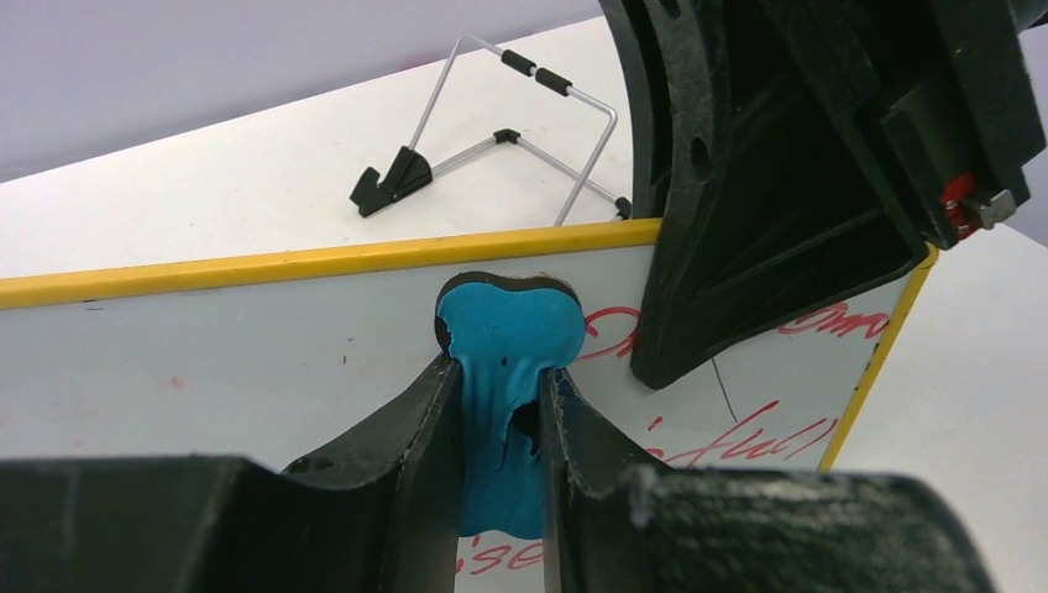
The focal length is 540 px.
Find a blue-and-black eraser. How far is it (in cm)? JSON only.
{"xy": [509, 324], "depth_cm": 12.5}
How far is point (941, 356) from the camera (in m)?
0.368
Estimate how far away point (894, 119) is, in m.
0.099
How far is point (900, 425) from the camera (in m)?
0.332
